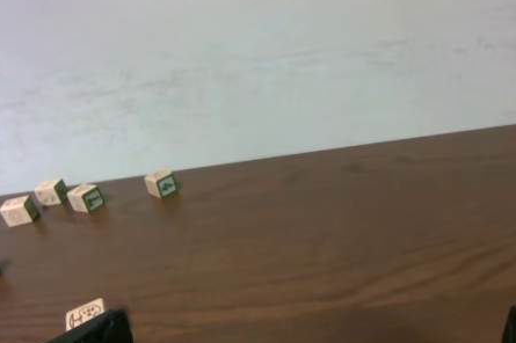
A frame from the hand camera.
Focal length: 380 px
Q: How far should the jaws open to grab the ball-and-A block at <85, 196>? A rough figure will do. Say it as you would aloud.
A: Four centimetres
